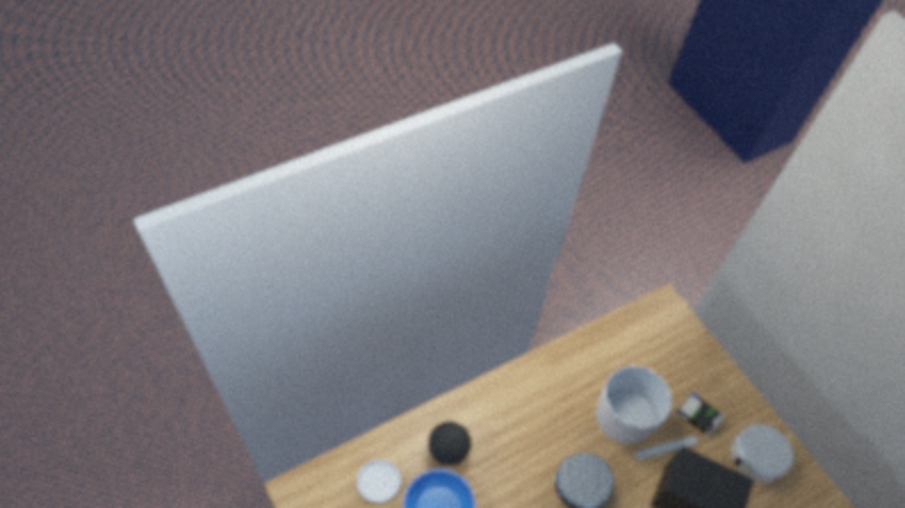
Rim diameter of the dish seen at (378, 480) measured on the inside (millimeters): 60
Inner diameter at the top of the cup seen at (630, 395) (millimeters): 97
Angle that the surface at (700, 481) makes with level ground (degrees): 0
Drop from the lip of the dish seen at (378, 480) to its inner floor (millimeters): 7
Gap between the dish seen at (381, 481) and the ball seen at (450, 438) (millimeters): 54
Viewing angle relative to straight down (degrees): 35
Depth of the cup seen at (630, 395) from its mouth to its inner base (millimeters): 75
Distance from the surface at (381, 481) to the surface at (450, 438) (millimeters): 126
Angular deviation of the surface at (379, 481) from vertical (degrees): 90
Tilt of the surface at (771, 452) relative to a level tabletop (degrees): 0
